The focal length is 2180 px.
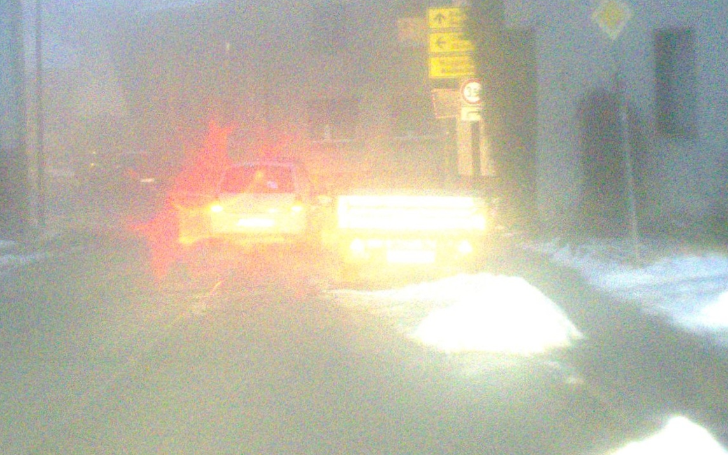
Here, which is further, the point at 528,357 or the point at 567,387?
the point at 528,357

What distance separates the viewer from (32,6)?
1373 inches

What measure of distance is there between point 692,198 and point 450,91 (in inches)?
967

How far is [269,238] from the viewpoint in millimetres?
33556

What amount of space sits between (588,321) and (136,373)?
4.02 metres

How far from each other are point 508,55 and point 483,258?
23.5 meters

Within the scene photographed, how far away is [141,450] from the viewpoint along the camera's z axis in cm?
1116

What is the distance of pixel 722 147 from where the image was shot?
29.4m

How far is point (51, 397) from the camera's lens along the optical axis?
43.9 ft

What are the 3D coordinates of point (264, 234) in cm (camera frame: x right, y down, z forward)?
(-153, 11, 3355)

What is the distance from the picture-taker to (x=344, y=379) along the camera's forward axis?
14.6 meters

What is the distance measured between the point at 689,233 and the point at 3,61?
12626 mm

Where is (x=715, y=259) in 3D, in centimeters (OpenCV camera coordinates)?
(364, 33, 2278)

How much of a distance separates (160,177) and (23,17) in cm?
4010

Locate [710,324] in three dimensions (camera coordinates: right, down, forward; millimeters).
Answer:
(2735, 756, 17374)

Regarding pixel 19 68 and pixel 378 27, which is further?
pixel 378 27

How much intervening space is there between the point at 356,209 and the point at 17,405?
11.7 metres

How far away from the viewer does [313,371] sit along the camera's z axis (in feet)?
50.0

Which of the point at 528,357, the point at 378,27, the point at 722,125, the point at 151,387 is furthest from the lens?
the point at 378,27

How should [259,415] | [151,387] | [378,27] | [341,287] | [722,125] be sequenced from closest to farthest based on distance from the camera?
[259,415] < [151,387] < [341,287] < [722,125] < [378,27]

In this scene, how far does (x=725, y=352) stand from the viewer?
16098 mm

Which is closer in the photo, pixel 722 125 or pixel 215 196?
pixel 722 125

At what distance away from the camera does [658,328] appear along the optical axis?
17.8 meters
